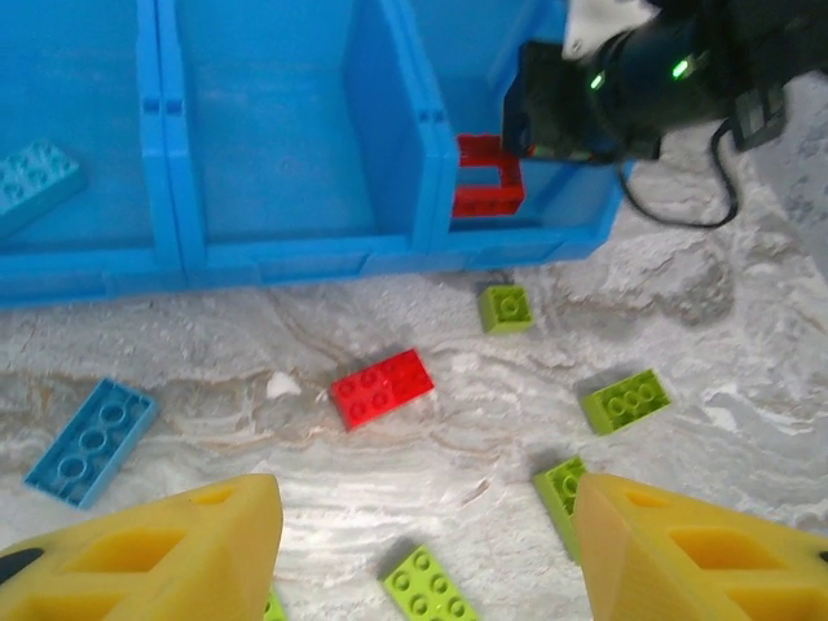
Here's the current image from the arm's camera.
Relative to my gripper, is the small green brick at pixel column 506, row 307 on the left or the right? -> right
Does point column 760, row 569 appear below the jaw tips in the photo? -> yes
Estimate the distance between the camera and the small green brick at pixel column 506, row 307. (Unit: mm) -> 391 mm
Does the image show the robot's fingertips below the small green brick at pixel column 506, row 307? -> yes
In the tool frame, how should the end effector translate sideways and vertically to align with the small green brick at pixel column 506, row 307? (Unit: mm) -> 62 mm right and 94 mm down
